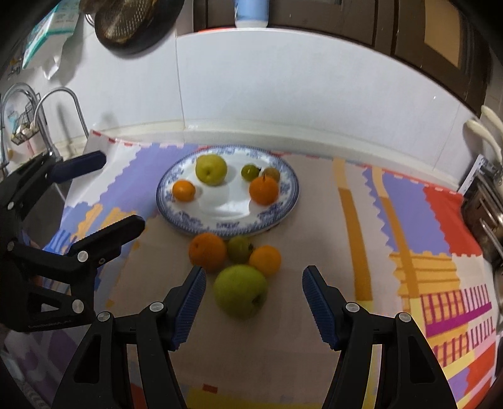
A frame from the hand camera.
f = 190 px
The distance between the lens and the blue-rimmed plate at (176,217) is 9.4 in.
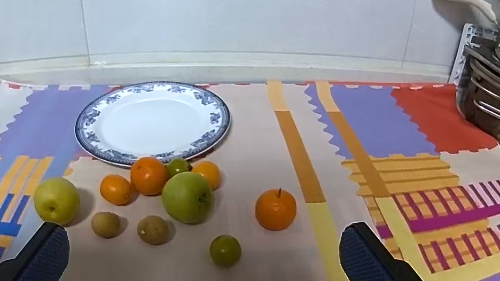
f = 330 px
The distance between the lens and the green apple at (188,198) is 11.7 in.
